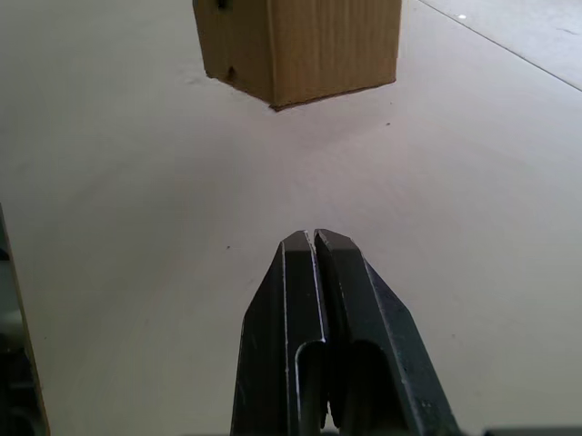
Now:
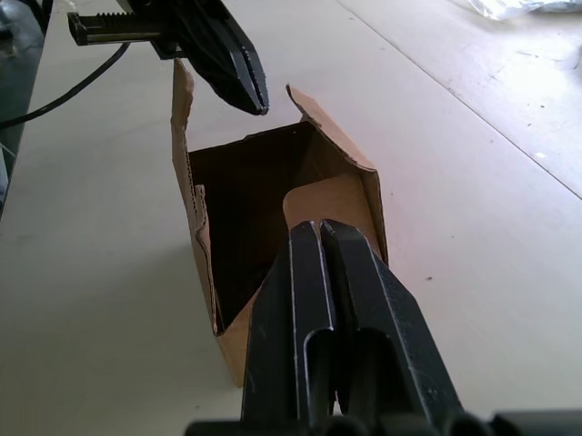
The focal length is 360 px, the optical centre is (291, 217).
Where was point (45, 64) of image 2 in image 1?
out of view
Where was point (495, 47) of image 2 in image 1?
out of view
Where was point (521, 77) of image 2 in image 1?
out of view
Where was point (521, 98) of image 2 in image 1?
out of view
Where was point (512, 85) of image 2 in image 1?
out of view
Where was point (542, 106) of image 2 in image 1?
out of view
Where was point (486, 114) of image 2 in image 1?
out of view
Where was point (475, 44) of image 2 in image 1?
out of view
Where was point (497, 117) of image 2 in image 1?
out of view
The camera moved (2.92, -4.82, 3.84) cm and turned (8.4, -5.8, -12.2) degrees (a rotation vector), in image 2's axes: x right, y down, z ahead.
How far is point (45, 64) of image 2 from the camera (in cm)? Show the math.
Same point in image 1: out of view, so can't triangulate
Estimated depth ≈ 35.5 cm
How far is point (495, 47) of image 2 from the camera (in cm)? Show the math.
Same point in image 1: out of view, so can't triangulate
Estimated depth ≈ 38.7 cm
